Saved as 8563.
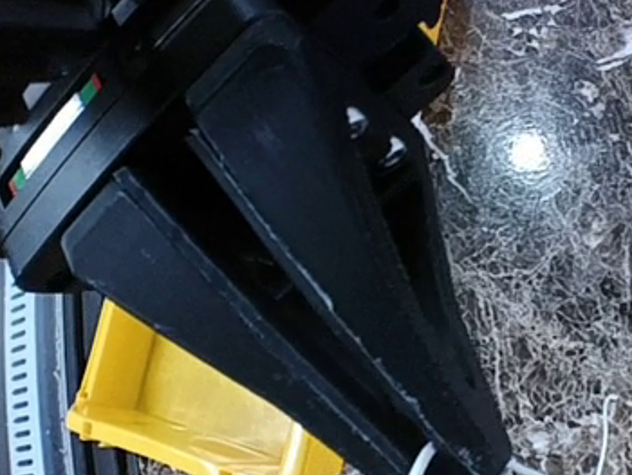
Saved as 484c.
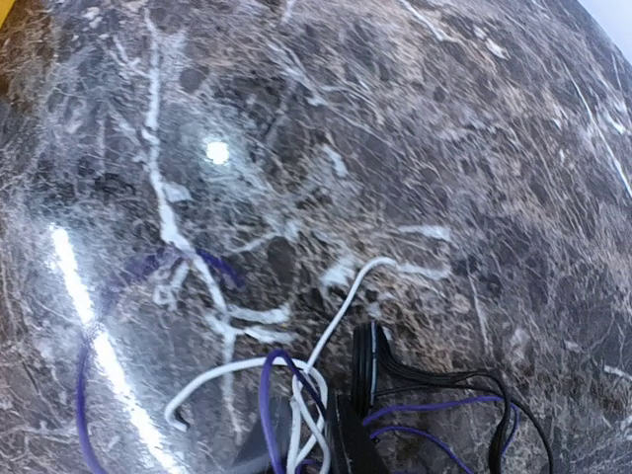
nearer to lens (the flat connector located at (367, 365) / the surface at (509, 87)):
flat connector located at (367, 365)
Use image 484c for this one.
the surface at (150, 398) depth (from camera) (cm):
12
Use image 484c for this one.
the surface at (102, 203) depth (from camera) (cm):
13
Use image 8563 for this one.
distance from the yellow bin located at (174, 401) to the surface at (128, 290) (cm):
29
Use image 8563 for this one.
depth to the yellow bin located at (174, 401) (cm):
37
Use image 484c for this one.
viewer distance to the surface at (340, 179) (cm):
14
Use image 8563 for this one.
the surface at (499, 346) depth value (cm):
31
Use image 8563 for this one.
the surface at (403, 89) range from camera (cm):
13
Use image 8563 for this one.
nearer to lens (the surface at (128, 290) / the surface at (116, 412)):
surface at (128, 290)
